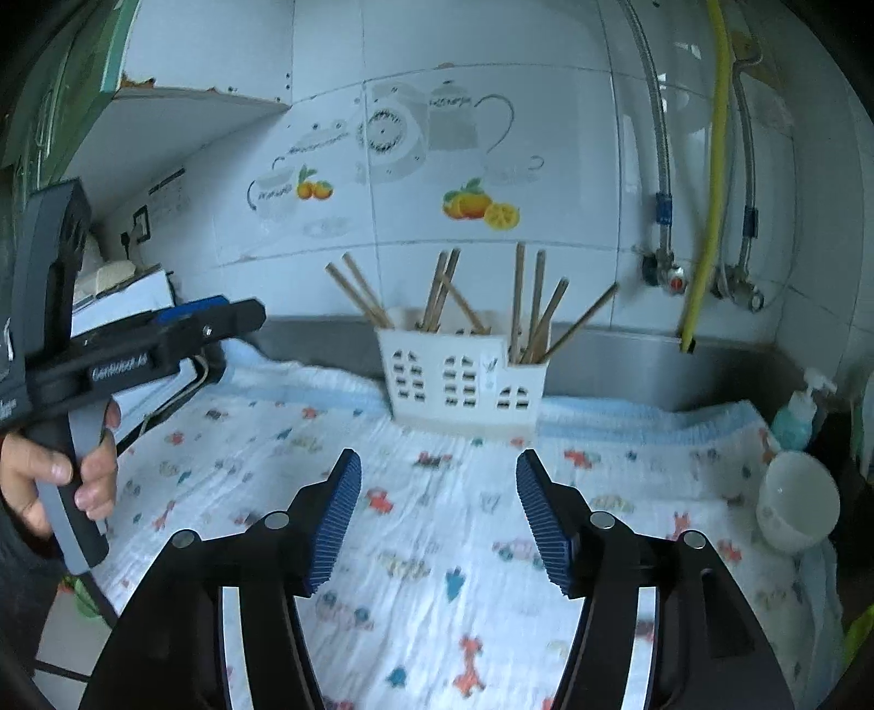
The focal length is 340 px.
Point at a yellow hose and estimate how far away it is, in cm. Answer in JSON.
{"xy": [708, 250], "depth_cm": 30.7}
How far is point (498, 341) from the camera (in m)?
0.34
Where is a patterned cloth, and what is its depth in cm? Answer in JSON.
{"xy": [438, 607], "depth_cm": 22.5}
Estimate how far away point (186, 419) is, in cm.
46.5
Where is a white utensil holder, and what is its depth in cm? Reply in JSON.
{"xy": [450, 380], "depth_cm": 38.1}
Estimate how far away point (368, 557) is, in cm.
27.1
